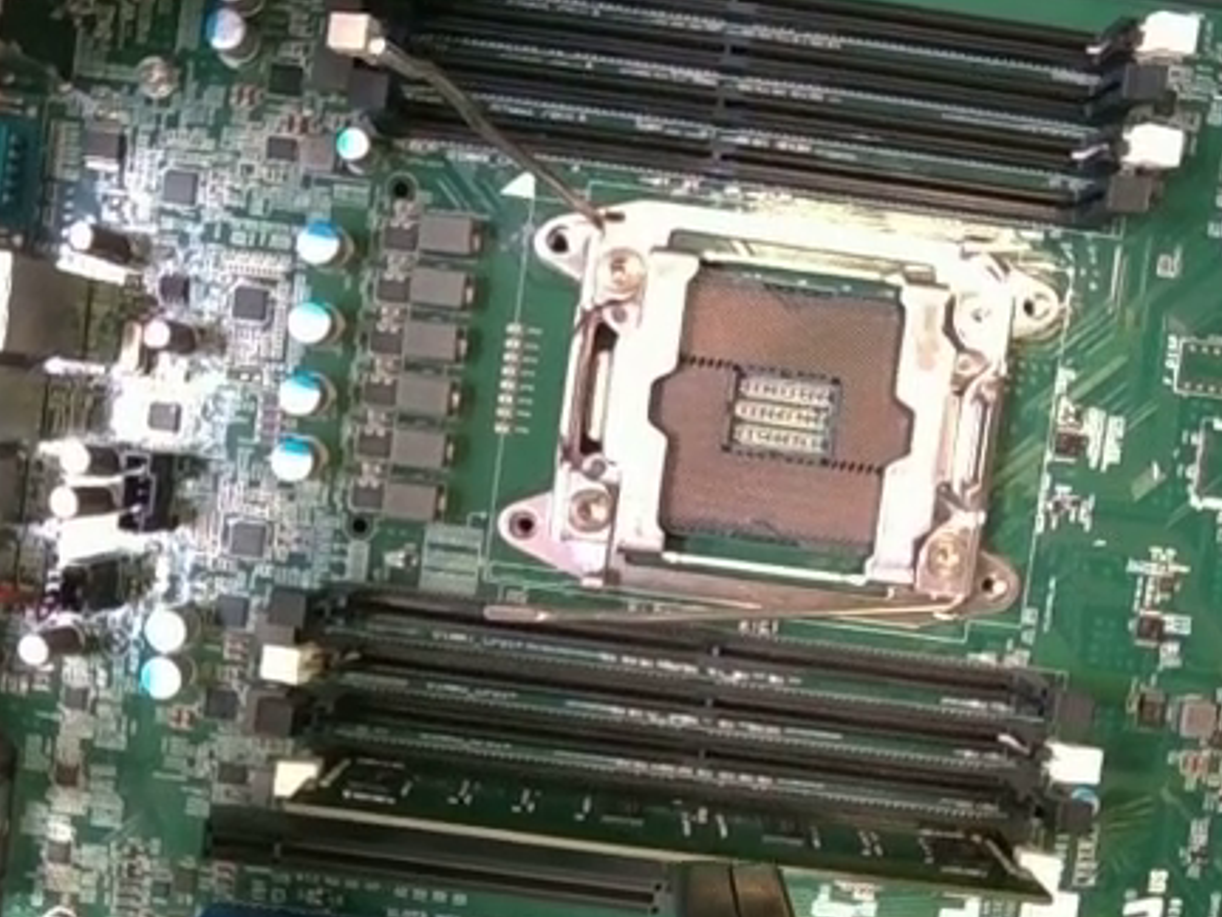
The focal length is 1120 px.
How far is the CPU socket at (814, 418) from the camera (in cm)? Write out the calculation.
Actual span ≈ 8.4 cm
Endpoints: (566, 388), (993, 440)
Span in the image = √((993 - 566)² + (440 - 388)²) = 430 px
Depth = focal length · actual span / span in the image = 1120 · 8.4 / 430 = 21.9 cm
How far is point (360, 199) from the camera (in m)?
0.220
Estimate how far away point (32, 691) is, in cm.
22.3
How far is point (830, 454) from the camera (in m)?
0.220
